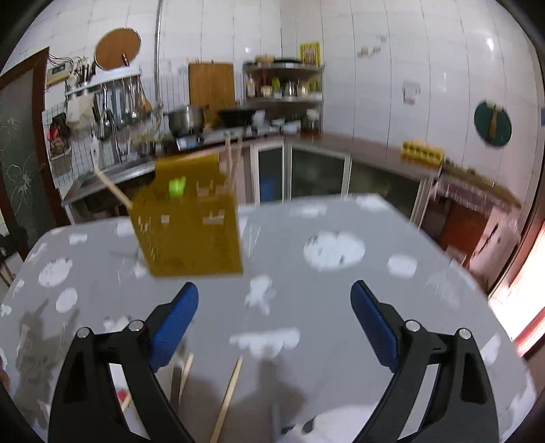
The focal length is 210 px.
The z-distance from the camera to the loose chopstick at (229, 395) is 15.4 cm.
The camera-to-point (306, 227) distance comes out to 40.9 cm.
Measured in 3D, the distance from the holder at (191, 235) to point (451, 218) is 148.3 cm.
